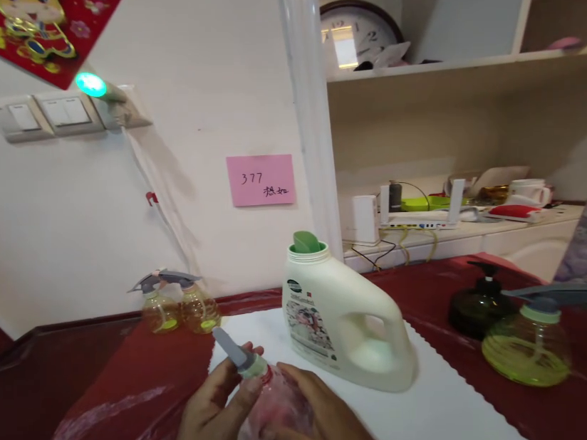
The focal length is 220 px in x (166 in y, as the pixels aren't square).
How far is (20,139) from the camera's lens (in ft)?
1.231

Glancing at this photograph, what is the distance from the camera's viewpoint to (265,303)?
52.7 centimetres

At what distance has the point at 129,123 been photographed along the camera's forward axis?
405 mm

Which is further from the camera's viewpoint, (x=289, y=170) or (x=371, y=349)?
(x=289, y=170)

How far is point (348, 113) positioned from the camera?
2.545ft

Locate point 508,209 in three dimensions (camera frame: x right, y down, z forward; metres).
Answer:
(0.642, -0.037, 0.751)

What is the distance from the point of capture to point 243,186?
19.15 inches

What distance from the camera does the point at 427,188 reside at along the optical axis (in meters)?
1.055

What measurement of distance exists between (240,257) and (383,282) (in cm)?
38.2

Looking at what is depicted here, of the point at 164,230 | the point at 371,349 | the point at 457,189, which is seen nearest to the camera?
the point at 371,349

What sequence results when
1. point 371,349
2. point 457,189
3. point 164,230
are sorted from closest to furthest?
point 371,349 < point 164,230 < point 457,189

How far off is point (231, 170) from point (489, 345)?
0.573 m

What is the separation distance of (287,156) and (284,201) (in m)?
0.123

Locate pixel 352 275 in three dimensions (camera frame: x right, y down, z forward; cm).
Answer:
(7.4, 9.5, 29.0)

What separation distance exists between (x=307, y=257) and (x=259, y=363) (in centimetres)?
16.7

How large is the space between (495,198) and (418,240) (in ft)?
1.857

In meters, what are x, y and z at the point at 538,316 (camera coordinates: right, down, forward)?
(0.299, 0.157, 0.299)

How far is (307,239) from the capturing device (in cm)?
30.6

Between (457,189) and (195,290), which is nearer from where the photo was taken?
(195,290)

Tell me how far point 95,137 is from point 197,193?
8.77 inches

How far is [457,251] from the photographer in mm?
699

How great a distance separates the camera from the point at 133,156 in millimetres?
417

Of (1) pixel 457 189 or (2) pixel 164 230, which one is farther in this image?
(1) pixel 457 189
